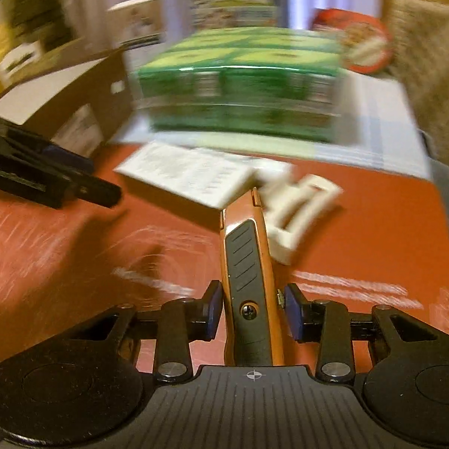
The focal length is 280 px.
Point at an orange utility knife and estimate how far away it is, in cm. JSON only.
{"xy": [253, 343], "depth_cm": 11.5}
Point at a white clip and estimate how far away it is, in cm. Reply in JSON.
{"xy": [313, 195], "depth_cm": 24.3}
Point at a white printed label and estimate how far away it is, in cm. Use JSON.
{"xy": [81, 136], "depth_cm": 31.1}
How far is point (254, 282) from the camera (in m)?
0.13
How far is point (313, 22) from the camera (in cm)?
50.2
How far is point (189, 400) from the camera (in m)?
0.05
